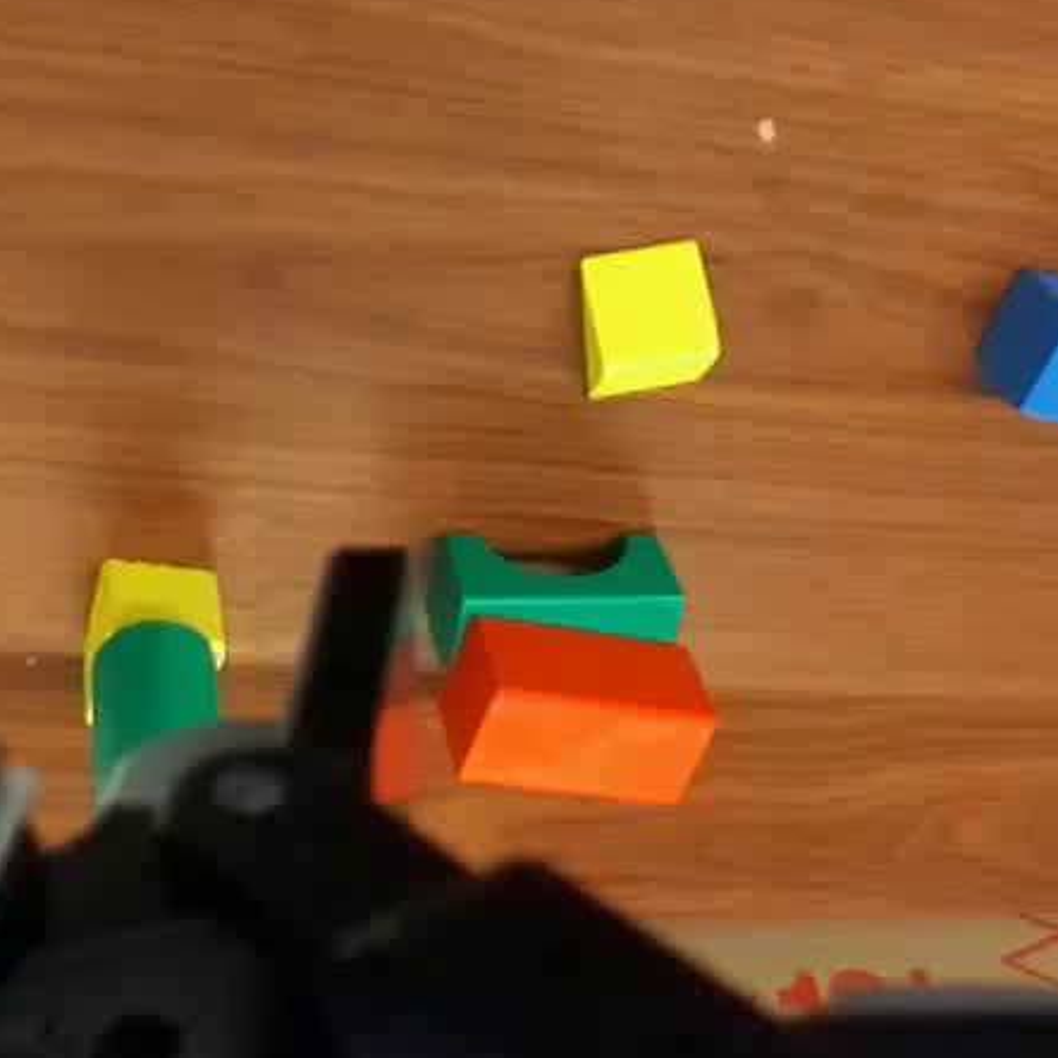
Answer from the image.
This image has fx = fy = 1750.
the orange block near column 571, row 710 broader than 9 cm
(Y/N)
N.
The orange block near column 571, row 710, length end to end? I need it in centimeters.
6.8 cm.
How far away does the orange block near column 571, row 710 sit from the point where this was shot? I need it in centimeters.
42.9 cm.
